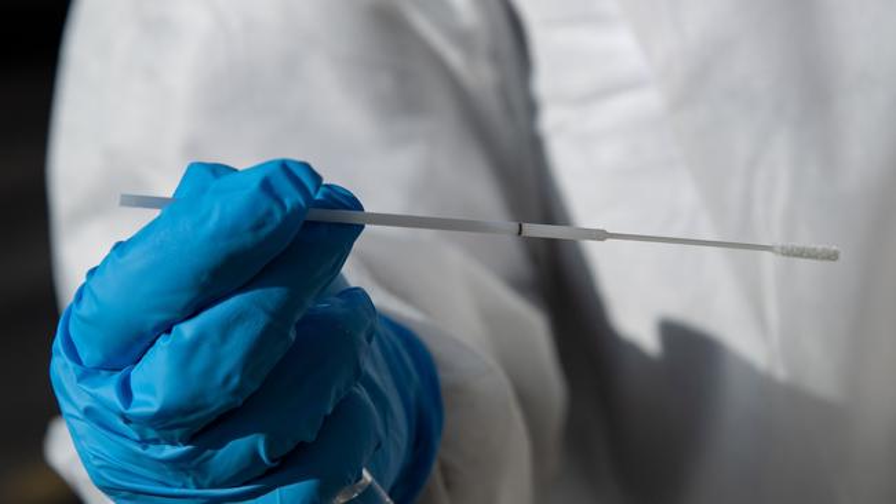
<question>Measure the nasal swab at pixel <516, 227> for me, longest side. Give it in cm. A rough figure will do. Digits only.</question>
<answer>15</answer>
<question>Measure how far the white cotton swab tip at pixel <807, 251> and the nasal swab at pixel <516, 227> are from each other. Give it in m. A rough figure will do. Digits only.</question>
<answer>0.07</answer>
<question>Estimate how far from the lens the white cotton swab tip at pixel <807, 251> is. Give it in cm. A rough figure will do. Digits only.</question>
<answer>32</answer>
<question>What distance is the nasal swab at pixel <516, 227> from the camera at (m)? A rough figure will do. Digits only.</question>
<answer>0.30</answer>
